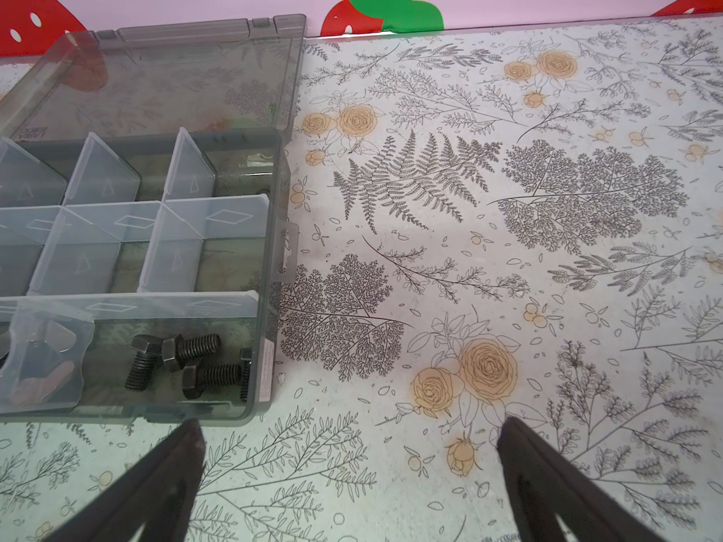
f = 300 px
Distance (point x=680, y=190, the organizer box near x=272, y=301) = 338mm.
farthest of point x=656, y=197 and the organizer box near x=272, y=301 = Point x=656, y=197.
point x=194, y=172 camera range = 242mm.
depth of point x=692, y=211 = 252mm.
camera range to point x=414, y=152 = 283mm.
point x=680, y=190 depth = 259mm.
